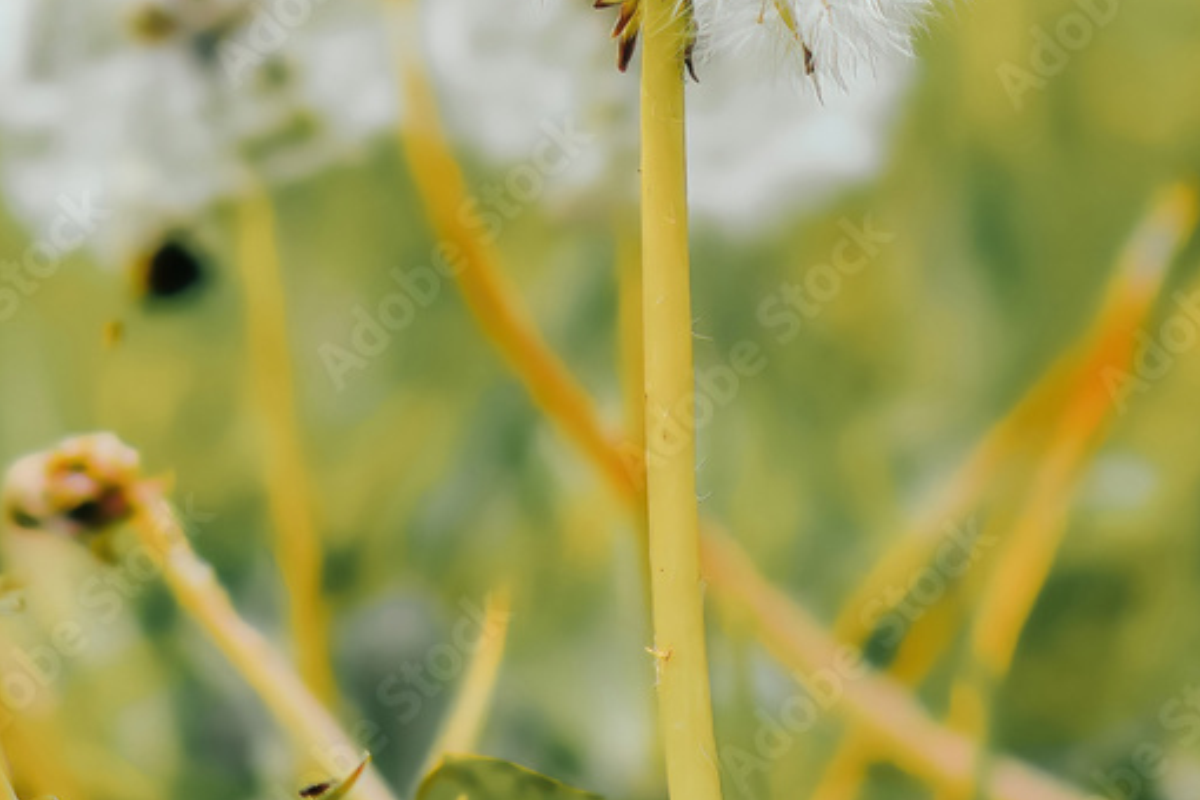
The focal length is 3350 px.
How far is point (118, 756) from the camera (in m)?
0.320
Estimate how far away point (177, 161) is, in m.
0.330
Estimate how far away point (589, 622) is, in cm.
33.5
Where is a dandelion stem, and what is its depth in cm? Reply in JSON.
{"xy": [723, 551], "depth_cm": 31.7}
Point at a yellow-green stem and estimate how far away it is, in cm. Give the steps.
Pixel: (283, 443)
Edge pixels: (250, 198), (325, 697)
Apparent span = √((325 − 250)² + (697 − 198)²) = 505 px
True span ≈ 4.9 cm
Depth = focal length × true span ÷ apparent span = 3350 × 4.9 ÷ 505 = 32.5 cm
